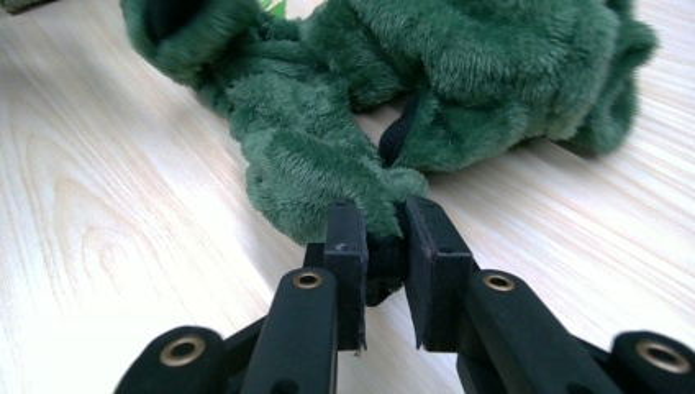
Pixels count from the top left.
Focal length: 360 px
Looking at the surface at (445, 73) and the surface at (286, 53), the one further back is the surface at (286, 53).
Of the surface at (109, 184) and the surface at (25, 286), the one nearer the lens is the surface at (25, 286).
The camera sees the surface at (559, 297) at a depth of 130mm.
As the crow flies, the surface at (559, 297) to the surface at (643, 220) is 55mm.
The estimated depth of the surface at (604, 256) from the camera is 139mm.
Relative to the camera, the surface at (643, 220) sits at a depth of 147mm.
